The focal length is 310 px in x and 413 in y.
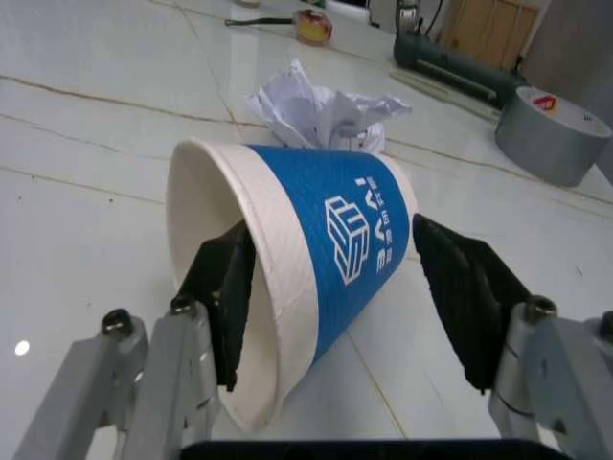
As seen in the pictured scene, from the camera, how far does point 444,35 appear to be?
1.843 metres

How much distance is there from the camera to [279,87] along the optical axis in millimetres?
219

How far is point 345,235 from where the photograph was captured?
0.124 meters

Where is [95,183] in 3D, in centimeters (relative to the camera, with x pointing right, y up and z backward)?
(-14.3, 2.4, -20.9)

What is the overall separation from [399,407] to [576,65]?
1651 mm

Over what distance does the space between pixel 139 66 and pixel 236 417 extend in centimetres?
31.5

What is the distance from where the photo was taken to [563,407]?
62 mm

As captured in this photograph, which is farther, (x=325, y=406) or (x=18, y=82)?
(x=18, y=82)

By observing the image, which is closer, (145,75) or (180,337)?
(180,337)

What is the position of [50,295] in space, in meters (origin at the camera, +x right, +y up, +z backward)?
(-0.128, -0.025, -0.153)

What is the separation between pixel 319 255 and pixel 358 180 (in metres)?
0.047

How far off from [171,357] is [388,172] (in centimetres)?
13.4

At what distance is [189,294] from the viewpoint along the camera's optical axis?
0.084 meters

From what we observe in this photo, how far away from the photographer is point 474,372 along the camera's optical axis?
90 mm

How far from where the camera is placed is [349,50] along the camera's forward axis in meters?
0.528

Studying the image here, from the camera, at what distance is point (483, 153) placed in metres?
0.365

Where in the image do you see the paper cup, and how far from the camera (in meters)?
[306, 259], 0.106 meters

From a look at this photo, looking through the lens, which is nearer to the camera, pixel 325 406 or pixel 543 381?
pixel 543 381
